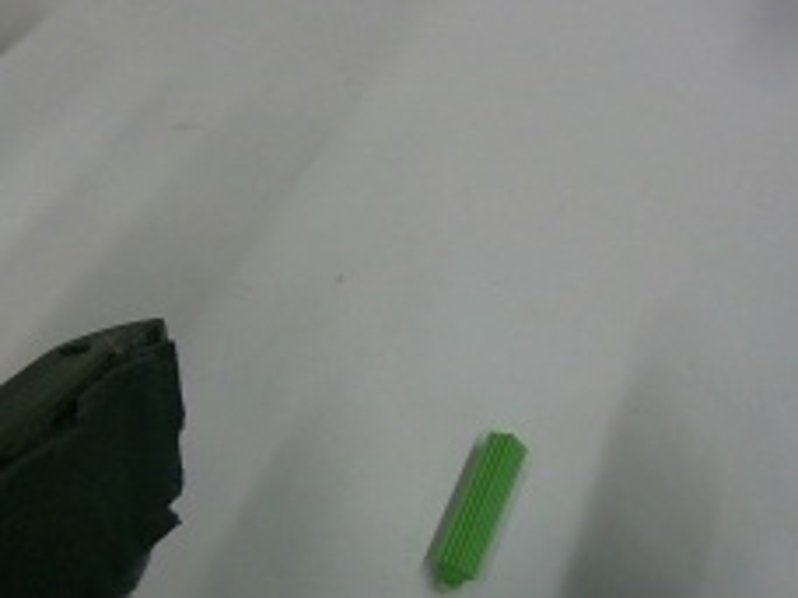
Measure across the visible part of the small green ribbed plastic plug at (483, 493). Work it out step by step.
Real span ≈ 2.7 cm
Edge pixels: (446, 587), (507, 434)
Span in pixels = √((507 − 446)² + (587 − 434)²) = 165 px
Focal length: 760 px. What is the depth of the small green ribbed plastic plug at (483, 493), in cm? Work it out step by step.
Distance from the camera = focal length × real span ÷ span in pixels = 760 × 2.7 ÷ 165 = 12.4 cm
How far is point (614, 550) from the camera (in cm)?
12.6
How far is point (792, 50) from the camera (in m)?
0.210
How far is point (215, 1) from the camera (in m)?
0.171
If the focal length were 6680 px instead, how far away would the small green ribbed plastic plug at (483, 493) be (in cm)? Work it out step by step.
Distance from the camera = focal length × real span ÷ span in pixels = 6680 × 2.7 ÷ 165 = 109.3 cm
